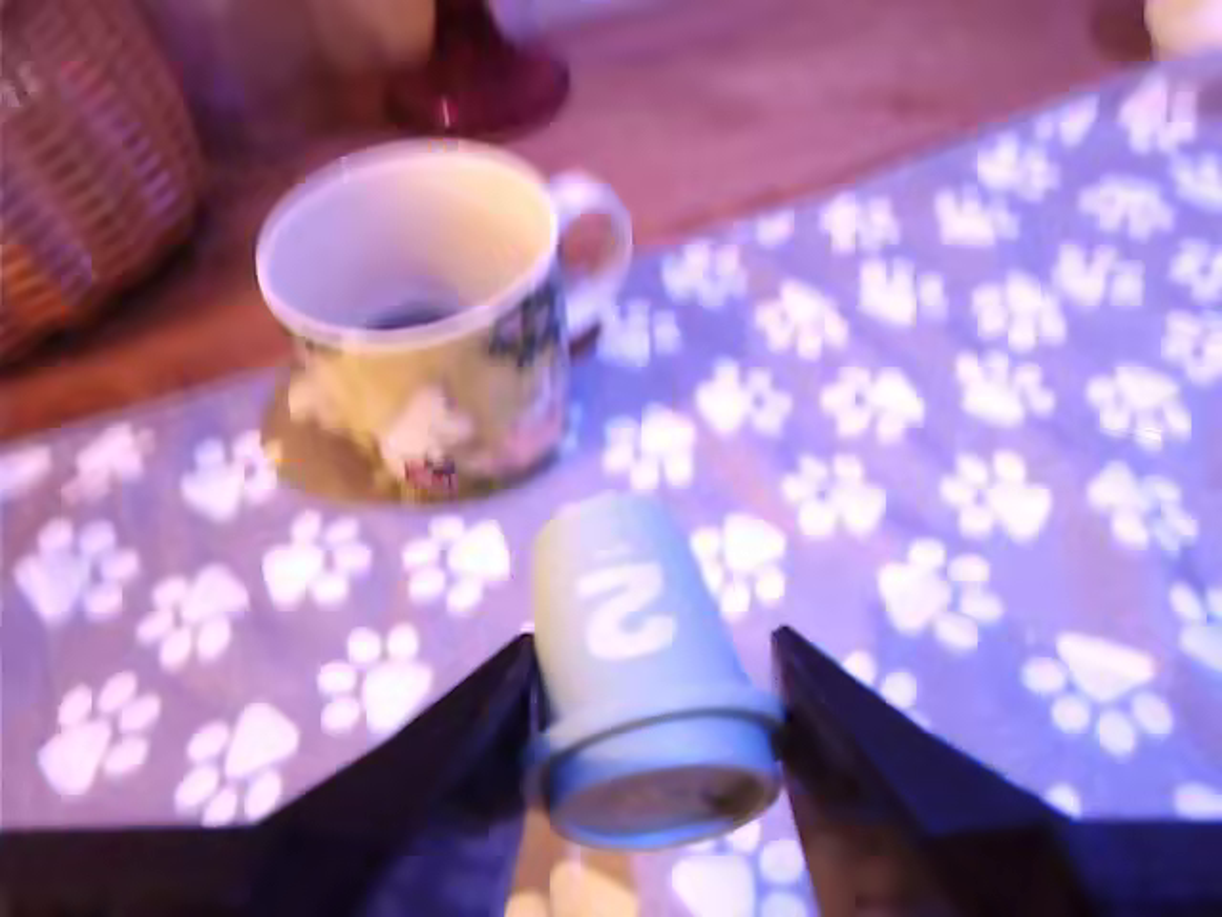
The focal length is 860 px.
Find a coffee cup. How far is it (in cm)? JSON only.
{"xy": [417, 285], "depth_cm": 28.8}
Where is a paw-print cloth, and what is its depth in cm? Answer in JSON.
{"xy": [919, 400], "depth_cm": 28.6}
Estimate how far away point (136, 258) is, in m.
0.32
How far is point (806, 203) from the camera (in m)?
0.36
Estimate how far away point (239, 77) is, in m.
0.44
